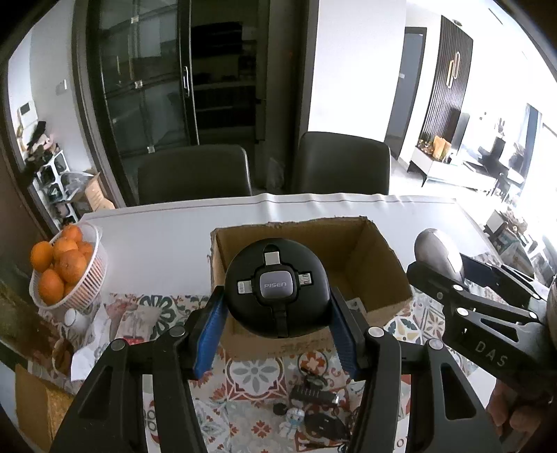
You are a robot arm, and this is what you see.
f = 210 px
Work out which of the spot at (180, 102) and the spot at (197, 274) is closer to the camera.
the spot at (197, 274)
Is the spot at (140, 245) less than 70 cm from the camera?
yes
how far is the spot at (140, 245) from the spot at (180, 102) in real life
~111.8 cm
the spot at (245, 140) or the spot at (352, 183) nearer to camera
the spot at (352, 183)
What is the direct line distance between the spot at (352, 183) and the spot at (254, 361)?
~68.5 cm
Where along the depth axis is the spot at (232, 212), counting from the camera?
~53.6 cm
